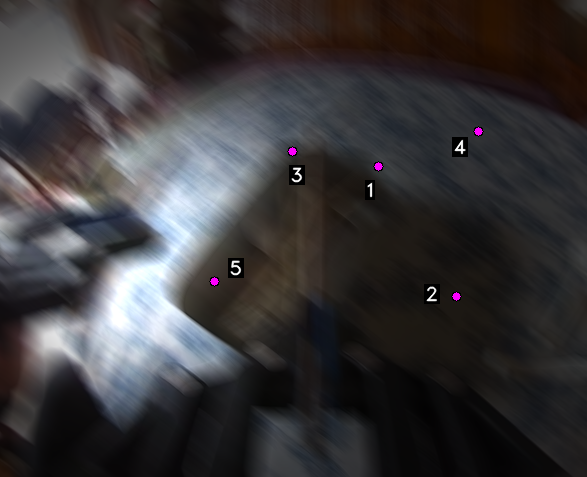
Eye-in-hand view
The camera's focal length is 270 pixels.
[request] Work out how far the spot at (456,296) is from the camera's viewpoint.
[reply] Approximately 19.2cm
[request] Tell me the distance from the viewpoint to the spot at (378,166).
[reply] Approximately 24.1cm
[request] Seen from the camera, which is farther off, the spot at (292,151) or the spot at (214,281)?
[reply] The spot at (292,151)
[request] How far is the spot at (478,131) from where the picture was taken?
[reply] Approximately 32.7cm
